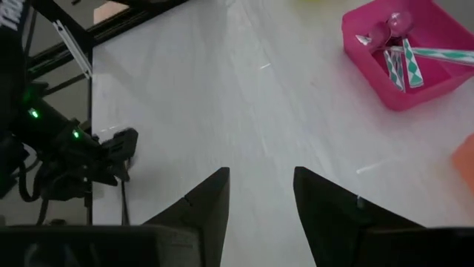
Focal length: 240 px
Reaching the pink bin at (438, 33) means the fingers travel 308 mm to the right, 75 mm up and 315 mm forward.
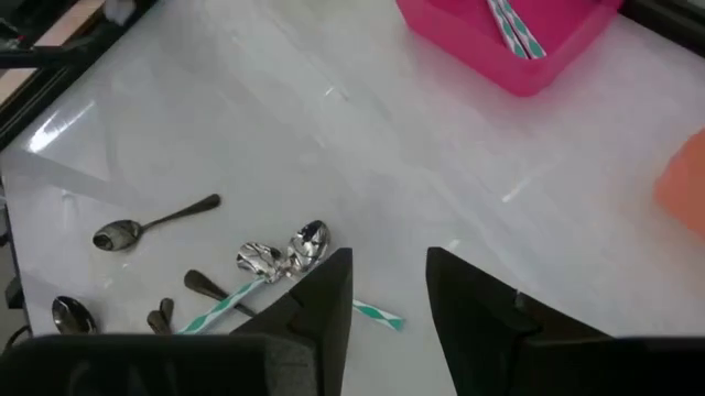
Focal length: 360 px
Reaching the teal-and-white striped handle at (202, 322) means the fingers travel 165 mm to the left, 186 mm down and 195 mm forward.
